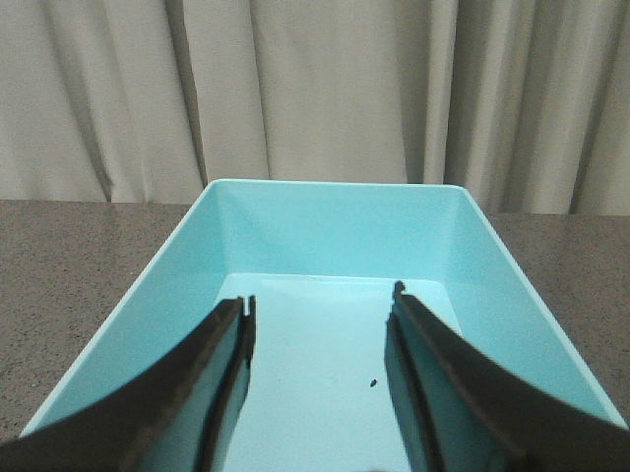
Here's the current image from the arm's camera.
The z-distance from the camera to point 504,341 is 31.5 centimetres.
Point 415,286 is at a depth of 47.1 centimetres.
The z-distance from the camera to point 228,90 is 58.0 centimetres.
The 3D distance between point 514,329 and point 228,90 comes to 42.2 centimetres.
Depth-wise, of point 514,329 and point 422,409, the nearer is point 422,409.
Measured in 3D, the distance from point 504,341 to point 422,409 is 25.0 centimetres.
